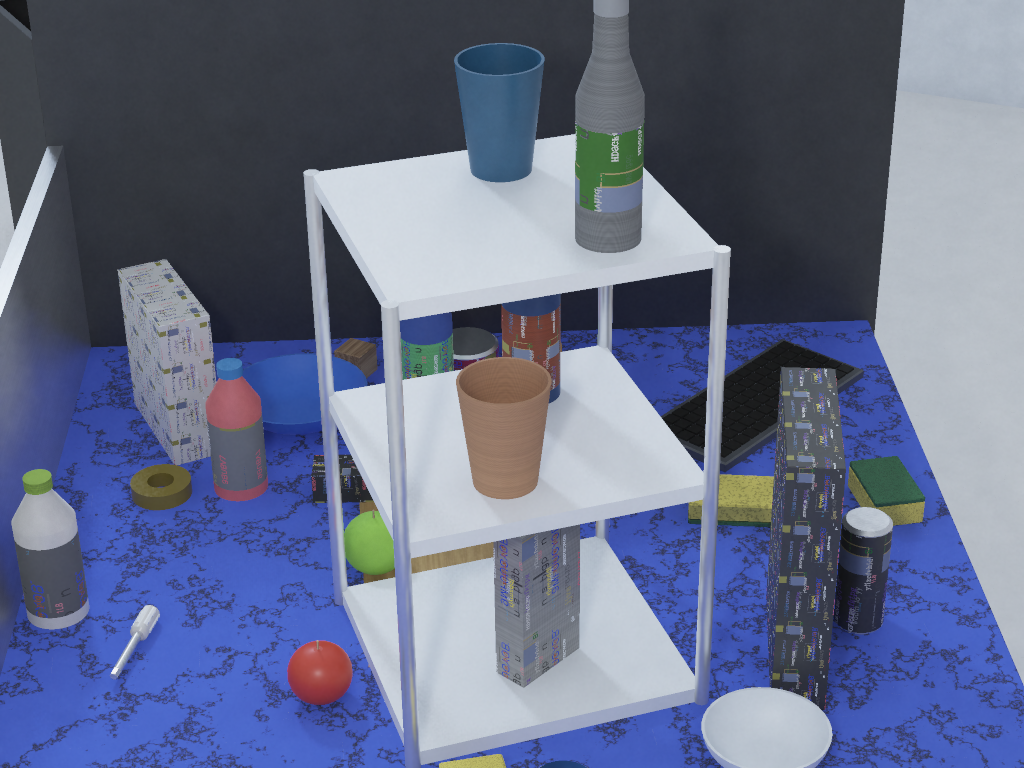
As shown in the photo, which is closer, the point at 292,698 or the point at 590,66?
the point at 590,66

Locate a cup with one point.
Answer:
[500, 108]

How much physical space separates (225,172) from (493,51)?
754 mm

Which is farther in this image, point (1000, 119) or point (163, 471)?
point (1000, 119)

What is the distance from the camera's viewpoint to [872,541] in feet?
6.71

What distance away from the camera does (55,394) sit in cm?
241.8

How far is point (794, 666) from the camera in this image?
1.98 metres

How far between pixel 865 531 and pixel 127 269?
3.217ft

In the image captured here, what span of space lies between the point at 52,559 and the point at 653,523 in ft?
2.25

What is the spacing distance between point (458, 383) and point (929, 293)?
2.61 m

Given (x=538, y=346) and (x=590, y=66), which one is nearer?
(x=590, y=66)

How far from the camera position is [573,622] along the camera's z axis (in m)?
2.04

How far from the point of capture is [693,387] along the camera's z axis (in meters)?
2.56

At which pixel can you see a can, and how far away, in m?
(863, 570), 2.065 m

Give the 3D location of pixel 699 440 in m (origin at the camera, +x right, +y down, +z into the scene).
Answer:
(0.230, 0.069, 2.421)

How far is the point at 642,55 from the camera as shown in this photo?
8.212ft

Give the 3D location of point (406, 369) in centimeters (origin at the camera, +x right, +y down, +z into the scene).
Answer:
(-13.1, -1.8, 244.1)

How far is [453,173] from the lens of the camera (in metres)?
1.91

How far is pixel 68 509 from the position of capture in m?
2.10
